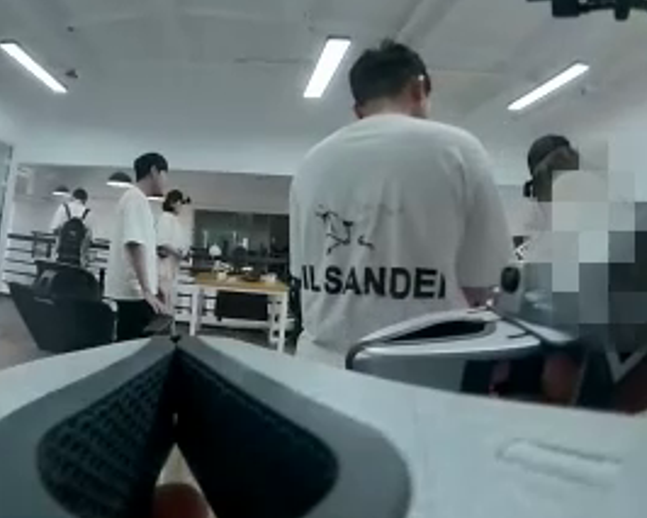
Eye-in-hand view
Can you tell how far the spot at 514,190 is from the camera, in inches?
230.7 in.
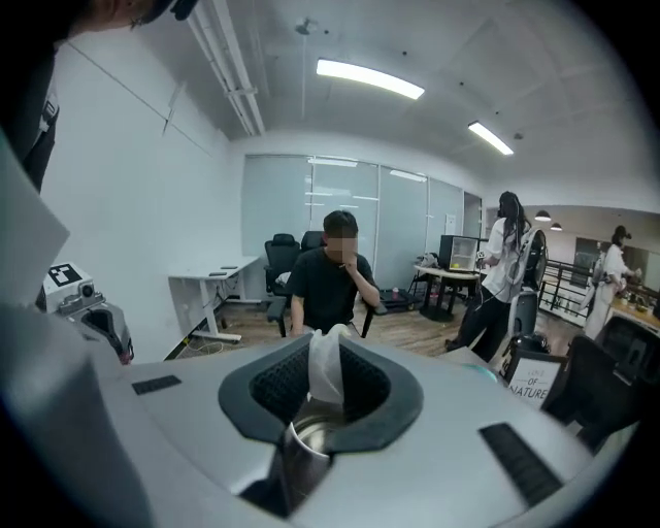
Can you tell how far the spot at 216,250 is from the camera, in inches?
74.2 in.
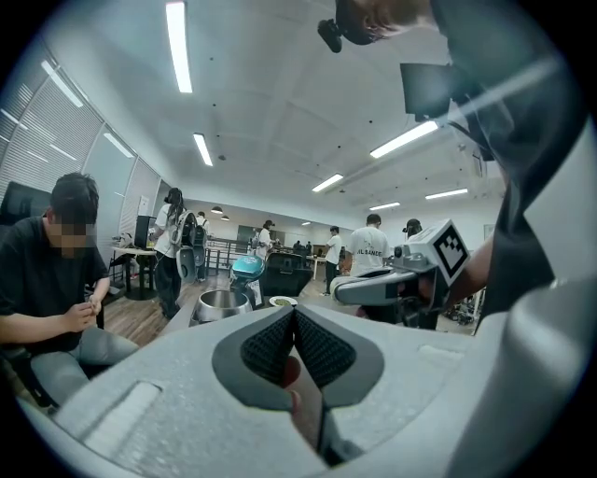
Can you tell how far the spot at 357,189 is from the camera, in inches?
193.9 in.
